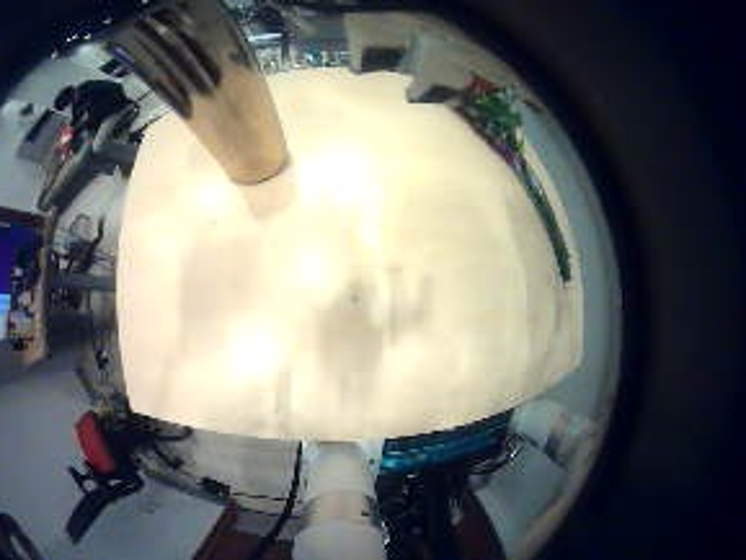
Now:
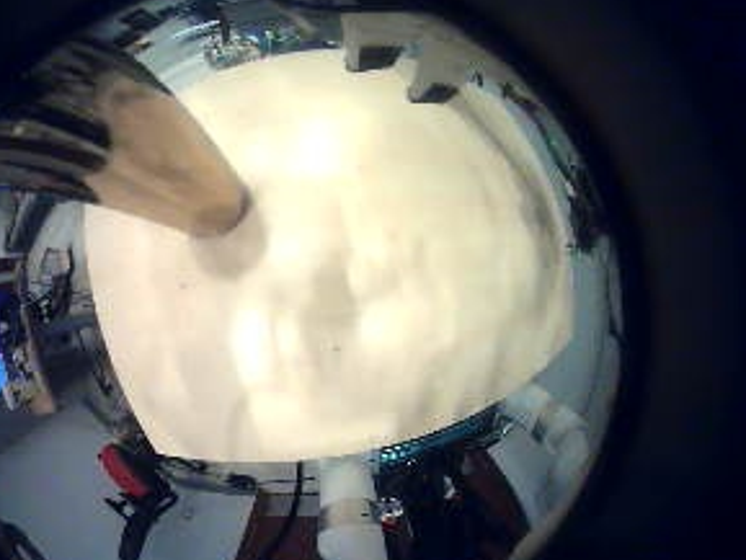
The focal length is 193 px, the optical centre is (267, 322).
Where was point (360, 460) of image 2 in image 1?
[360, 456]
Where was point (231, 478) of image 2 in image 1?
[204, 481]
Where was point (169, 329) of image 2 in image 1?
[187, 264]
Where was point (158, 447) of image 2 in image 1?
[140, 405]
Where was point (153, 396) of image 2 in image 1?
[149, 336]
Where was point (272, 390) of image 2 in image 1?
[278, 341]
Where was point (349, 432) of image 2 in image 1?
[356, 409]
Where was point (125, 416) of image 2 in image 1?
[113, 394]
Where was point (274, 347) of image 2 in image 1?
[290, 291]
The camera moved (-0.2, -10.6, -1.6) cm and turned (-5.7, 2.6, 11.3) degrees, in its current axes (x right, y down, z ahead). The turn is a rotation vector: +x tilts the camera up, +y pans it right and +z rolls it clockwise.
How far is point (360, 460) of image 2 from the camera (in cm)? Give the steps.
In image 1: (360, 456)
Lens distortion: too large to triangulate
Depth by eye ≈ 28.8 cm
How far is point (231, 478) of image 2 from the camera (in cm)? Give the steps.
In image 1: (204, 481)
Lens distortion: too large to triangulate
Depth by eye ≈ 135.9 cm
